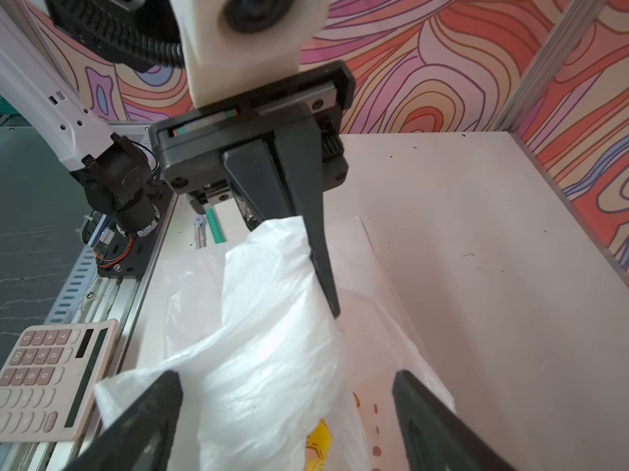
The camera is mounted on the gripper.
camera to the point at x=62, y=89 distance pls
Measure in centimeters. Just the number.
27.1
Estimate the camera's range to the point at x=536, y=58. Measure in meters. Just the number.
0.588
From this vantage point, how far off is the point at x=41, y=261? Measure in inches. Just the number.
15.0
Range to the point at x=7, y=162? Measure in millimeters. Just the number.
500
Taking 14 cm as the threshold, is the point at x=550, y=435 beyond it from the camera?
yes
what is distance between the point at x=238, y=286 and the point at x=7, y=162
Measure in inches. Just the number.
30.4
